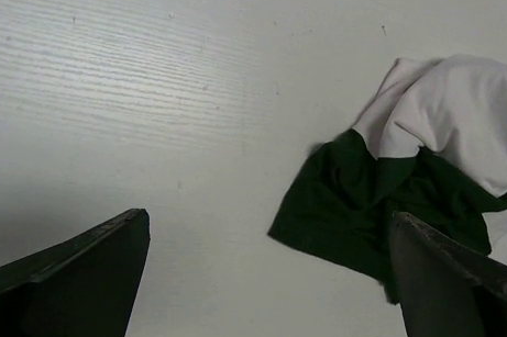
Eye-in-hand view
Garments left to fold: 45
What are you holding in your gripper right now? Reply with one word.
Nothing
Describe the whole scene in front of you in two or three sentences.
A pale, slightly marked surface fills most of the view. On the right is a rumpled cloth that is partly dark green and partly whitish. Two dark gripper fingers reach in from the lower left and lower right corners.
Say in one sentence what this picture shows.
A crumpled dark green and whitish piece of fabric lies on a pale surface, with two dark gripper fingers in the foreground.
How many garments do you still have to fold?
I still have 45 garments to fold.
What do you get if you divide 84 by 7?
84 divided by 7 is 12.
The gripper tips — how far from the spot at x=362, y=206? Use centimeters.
27.3 cm
